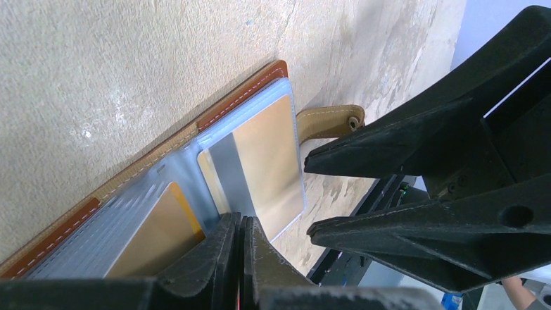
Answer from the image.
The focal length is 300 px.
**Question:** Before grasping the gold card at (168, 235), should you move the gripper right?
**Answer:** no

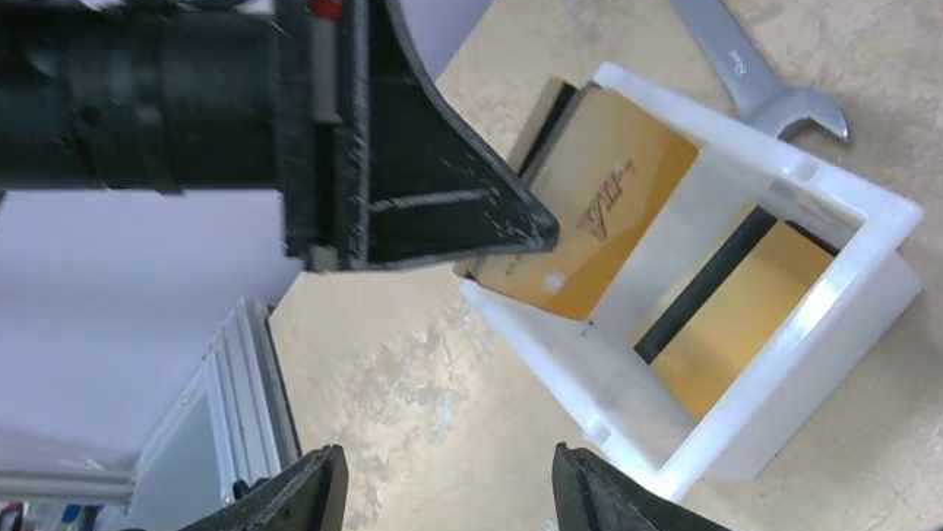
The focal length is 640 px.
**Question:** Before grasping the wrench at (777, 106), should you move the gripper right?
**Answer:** yes

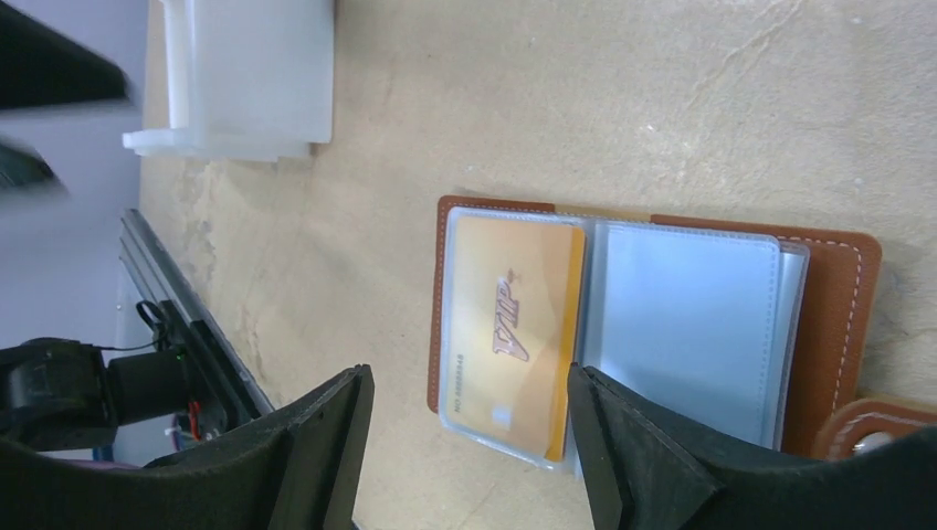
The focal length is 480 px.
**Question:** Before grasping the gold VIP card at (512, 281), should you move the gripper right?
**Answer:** yes

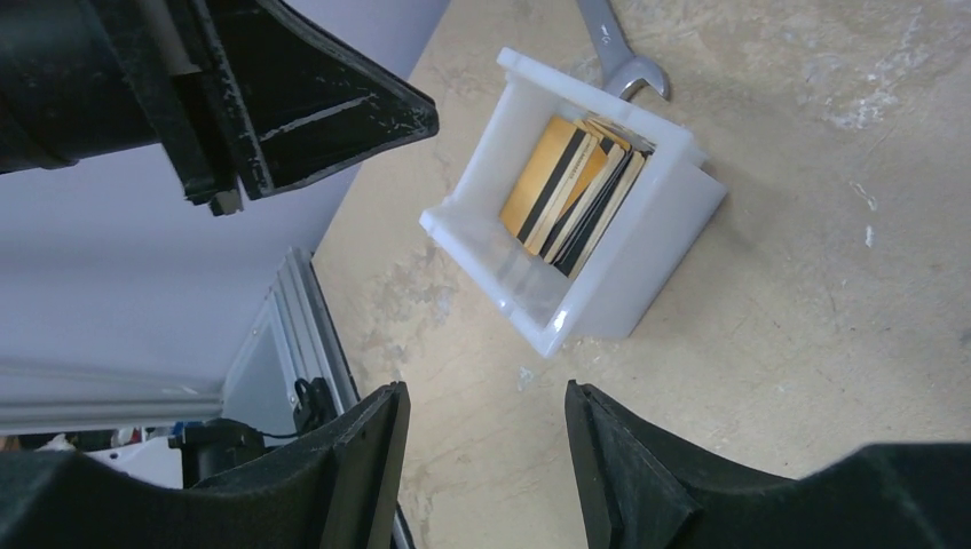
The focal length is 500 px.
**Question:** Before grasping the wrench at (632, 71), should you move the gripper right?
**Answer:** yes

